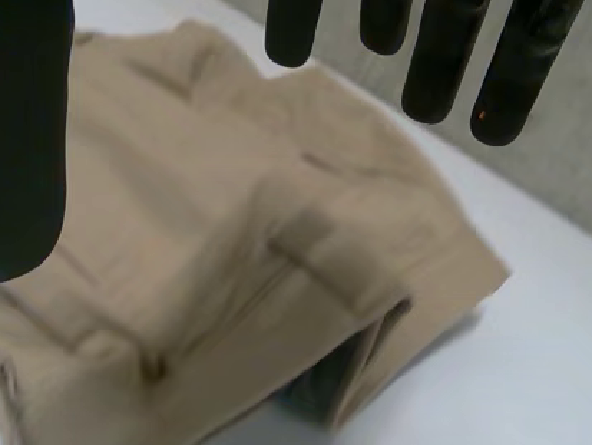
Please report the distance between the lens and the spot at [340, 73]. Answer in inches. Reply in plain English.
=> The spot at [340, 73] lies at roughly 30 in from the camera.
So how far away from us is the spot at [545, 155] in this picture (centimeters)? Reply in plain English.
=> The depth of the spot at [545, 155] is 66 cm.
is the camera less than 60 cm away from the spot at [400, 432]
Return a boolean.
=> true
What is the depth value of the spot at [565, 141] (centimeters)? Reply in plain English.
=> The depth of the spot at [565, 141] is 65 cm.
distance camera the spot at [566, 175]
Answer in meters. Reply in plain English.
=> The range from the camera to the spot at [566, 175] is 0.66 m.
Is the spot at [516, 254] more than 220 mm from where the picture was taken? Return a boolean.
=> true
